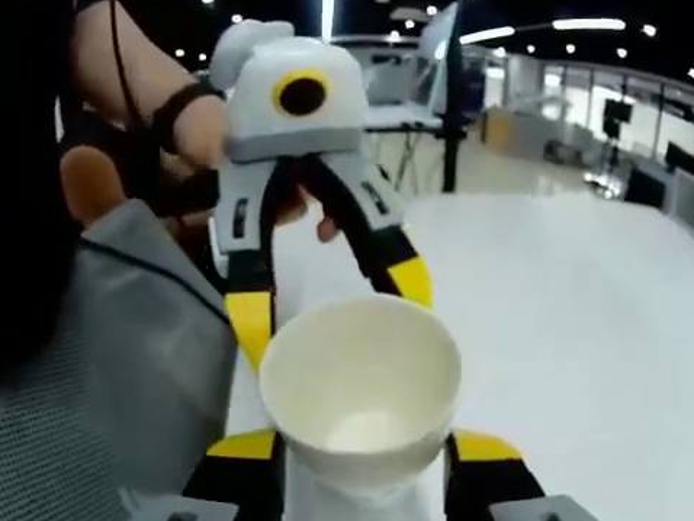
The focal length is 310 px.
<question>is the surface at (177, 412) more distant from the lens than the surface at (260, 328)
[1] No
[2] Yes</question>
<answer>2</answer>
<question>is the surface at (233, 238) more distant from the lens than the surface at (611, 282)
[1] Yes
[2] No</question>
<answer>2</answer>
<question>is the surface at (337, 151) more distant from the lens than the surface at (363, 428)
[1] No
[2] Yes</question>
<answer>2</answer>
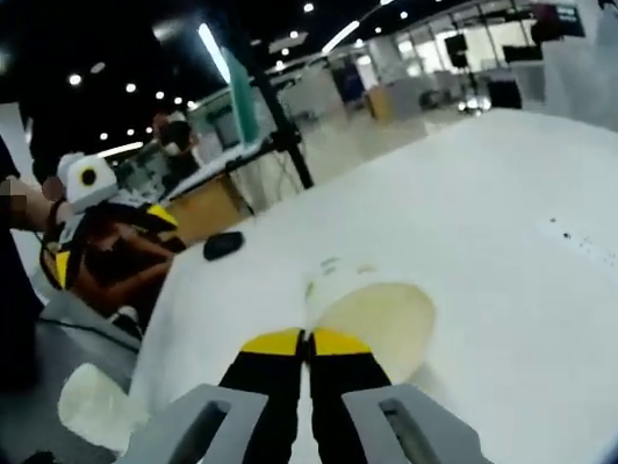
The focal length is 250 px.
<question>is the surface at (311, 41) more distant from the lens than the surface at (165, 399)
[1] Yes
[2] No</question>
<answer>1</answer>
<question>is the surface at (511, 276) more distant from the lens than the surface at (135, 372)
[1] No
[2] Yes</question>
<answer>1</answer>
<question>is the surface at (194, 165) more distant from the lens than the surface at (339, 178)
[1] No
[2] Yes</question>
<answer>2</answer>
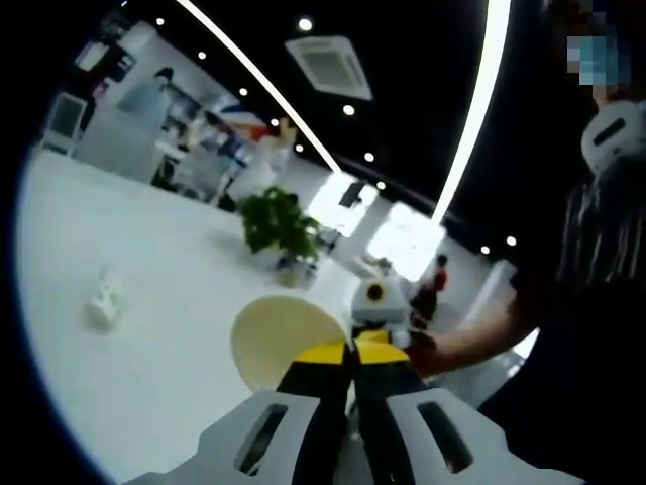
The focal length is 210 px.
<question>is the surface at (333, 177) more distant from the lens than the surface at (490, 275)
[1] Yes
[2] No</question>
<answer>1</answer>
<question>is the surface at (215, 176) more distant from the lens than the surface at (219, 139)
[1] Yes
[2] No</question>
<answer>2</answer>
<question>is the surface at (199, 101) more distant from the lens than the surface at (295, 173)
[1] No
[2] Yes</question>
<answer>1</answer>
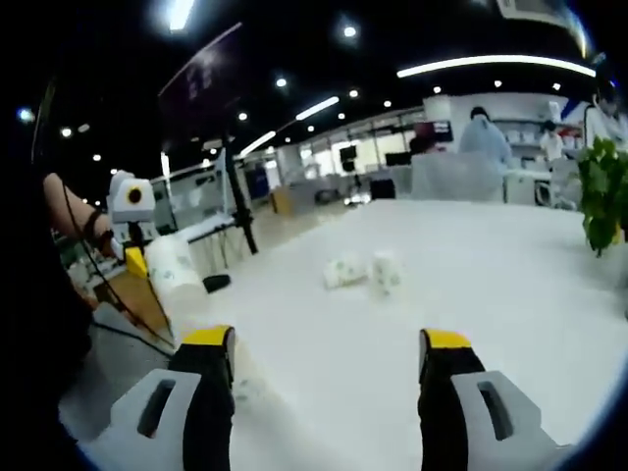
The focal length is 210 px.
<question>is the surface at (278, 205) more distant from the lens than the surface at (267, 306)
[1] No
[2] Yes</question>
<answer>2</answer>
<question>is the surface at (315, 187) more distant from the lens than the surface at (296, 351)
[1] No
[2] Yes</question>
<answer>2</answer>
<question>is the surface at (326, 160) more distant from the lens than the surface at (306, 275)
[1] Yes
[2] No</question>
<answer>1</answer>
